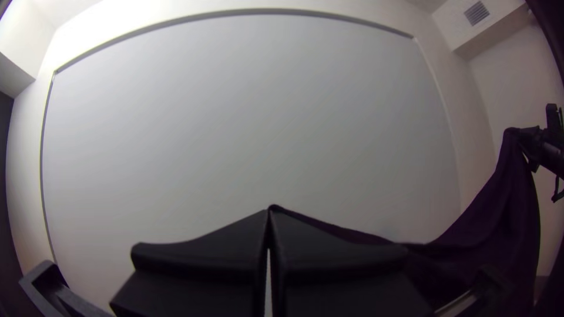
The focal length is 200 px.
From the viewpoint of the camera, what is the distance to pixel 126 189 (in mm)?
478

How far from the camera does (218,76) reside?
22.30 inches

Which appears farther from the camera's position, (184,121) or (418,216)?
(418,216)

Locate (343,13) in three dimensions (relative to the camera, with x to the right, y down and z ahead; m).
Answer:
(0.344, -0.675, 0.685)

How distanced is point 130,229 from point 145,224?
5.6 cm

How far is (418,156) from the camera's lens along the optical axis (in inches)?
25.26

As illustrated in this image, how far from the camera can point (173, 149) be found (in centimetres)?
51.8

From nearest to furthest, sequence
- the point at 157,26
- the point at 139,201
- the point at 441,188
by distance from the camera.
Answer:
the point at 139,201, the point at 157,26, the point at 441,188

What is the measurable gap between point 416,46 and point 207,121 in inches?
45.09

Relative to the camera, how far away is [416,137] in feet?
2.137

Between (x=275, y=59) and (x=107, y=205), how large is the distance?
27.67 inches

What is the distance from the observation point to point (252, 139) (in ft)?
1.819

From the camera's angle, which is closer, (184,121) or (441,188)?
(184,121)

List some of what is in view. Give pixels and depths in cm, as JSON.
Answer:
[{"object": "large pale panel", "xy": [247, 118], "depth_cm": 56.1}]

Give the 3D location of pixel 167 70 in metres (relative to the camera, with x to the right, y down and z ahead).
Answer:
(-0.324, -0.297, 0.547)

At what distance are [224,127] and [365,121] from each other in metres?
0.459

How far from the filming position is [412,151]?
0.638 m

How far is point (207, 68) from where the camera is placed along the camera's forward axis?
56.5 centimetres
